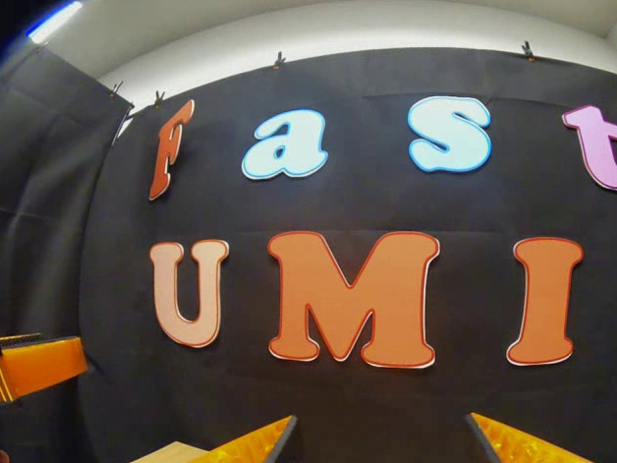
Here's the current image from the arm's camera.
Input: Tell me if pixel [371, 42] is beyond 2 metres from the camera. Answer yes or no.
Output: no
Input: distance from camera to pixel [374, 215], in metres?
Output: 0.629 metres
Input: Say which is more distant from the camera: pixel [490, 239] or pixel [344, 194].
Output: pixel [344, 194]
Input: Looking at this photo, what's the depth of pixel [307, 400], in metres?
Output: 0.615 metres
Input: What's the distance from my viewpoint to pixel [316, 316], in metres?
Output: 0.630 metres
Input: From where this photo was taken, how far away is pixel [246, 286], in metres?
Output: 0.711 metres
